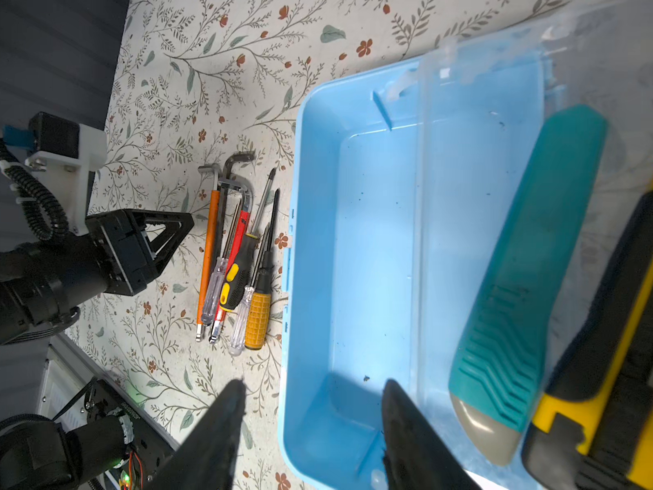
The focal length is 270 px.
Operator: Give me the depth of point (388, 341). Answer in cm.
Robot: 24.0
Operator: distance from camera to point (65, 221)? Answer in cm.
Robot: 20.6
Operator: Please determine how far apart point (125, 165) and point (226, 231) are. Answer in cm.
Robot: 27.3
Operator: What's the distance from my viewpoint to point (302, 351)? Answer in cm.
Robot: 22.1
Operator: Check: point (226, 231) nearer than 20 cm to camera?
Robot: no
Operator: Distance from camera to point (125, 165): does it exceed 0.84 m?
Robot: no
